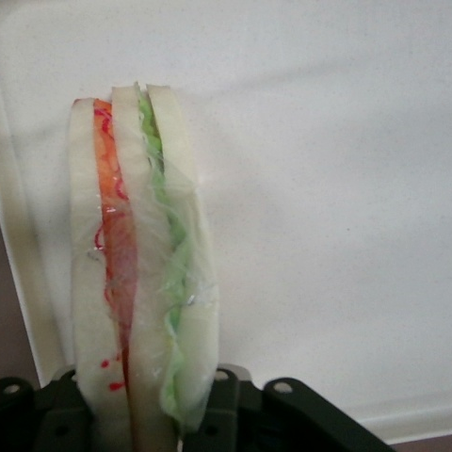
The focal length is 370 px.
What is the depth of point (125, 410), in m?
0.10
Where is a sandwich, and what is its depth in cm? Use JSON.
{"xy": [139, 272], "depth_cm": 11.0}
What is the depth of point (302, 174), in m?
0.19
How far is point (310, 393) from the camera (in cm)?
10.8
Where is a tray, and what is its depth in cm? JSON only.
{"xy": [336, 189], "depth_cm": 19.3}
